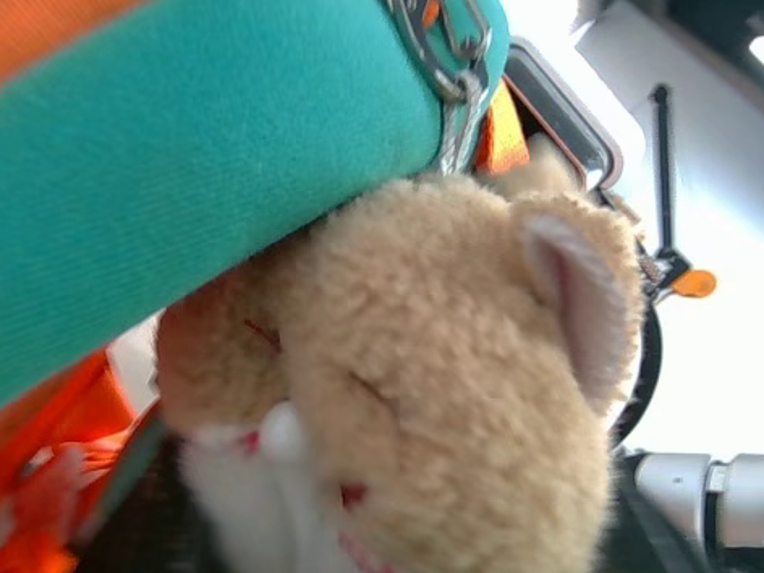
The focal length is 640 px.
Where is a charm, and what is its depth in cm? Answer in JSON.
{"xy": [426, 502], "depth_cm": 5.6}
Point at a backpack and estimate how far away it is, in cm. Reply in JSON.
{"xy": [104, 196], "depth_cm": 5.5}
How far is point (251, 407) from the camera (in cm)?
6.8
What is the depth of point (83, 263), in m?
0.056
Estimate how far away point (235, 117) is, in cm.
5.8
